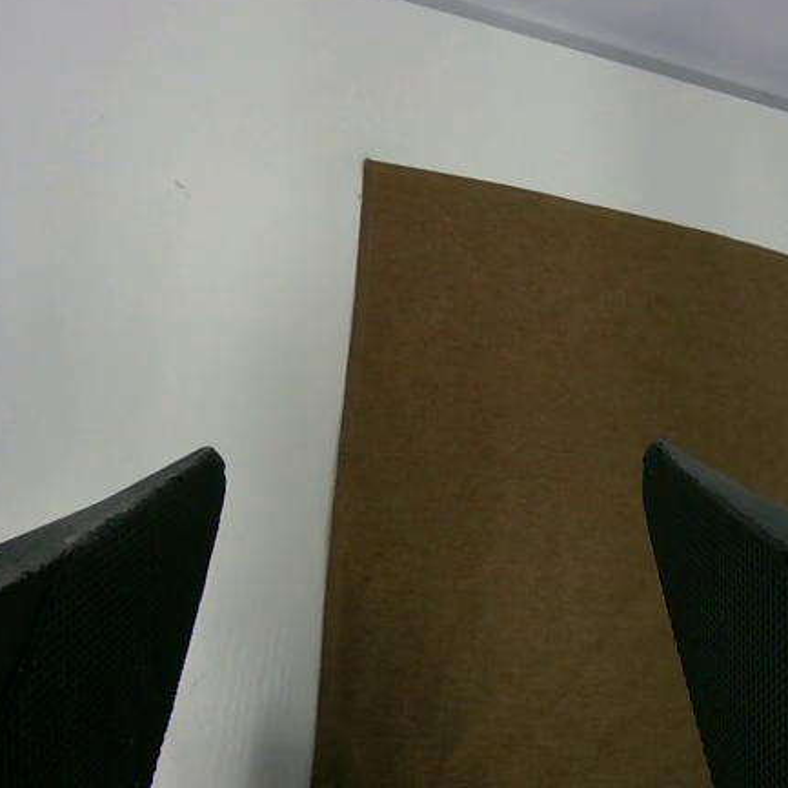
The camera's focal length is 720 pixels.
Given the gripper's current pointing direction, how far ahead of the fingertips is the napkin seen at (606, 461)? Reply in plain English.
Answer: In the pointing direction, the distance still to close between the jaws and the napkin seen at (606, 461) is 19.8 cm.
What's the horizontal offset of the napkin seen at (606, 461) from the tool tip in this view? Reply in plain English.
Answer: Taken left-right from the claw, the napkin seen at (606, 461) is located 13.1 cm to the right.
